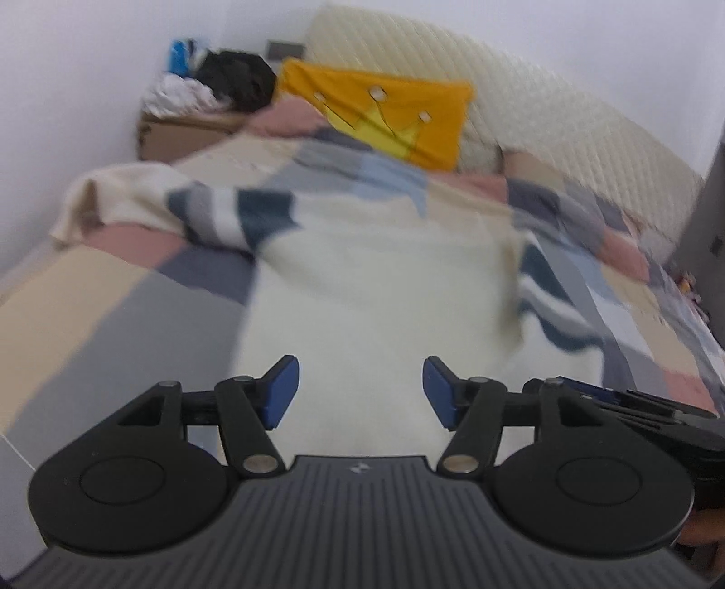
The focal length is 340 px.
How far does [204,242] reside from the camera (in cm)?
41.0

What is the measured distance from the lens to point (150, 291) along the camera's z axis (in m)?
0.324

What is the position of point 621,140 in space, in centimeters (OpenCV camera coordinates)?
(99.6, -56.3, 94.6)

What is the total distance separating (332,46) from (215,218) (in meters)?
1.004

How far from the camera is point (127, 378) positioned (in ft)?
0.774

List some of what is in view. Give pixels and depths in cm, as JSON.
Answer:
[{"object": "cardboard box", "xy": [181, 132], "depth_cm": 94.4}, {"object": "quilted headboard", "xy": [544, 118], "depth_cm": 99.3}, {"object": "patchwork bed cover", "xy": [91, 308], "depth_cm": 27.6}, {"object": "orange crown pillow", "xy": [390, 113], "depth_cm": 96.5}, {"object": "large cream sweater", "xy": [363, 281], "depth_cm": 39.9}]

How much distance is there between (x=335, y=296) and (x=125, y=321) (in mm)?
231

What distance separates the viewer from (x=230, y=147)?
2.478 feet

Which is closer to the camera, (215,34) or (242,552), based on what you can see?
(242,552)

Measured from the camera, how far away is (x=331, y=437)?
0.241 m

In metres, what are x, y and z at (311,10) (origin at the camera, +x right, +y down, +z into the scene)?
(-0.216, -1.115, 1.028)

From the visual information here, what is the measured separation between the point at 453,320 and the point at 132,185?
0.509m

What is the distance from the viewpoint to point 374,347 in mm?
326

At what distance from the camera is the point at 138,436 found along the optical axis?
0.196 feet

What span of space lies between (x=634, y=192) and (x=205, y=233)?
1.467 m

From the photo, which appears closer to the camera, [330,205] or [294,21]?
[330,205]

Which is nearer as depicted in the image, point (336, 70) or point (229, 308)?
point (229, 308)

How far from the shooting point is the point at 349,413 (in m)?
0.262
